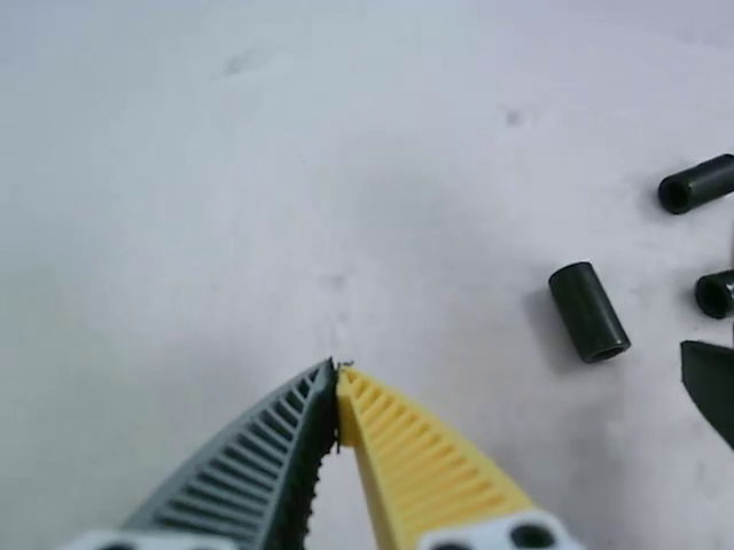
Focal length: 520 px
[INFO] point column 408, row 44 or point column 306, row 232 in front: point column 306, row 232
[INFO] depth to point column 647, row 433: 18.0 cm
[INFO] estimated depth of point column 666, row 419: 18.3 cm
[INFO] point column 445, row 291 vs point column 248, row 456 closest: point column 248, row 456
[INFO] measured depth of point column 645, row 293: 20.9 cm
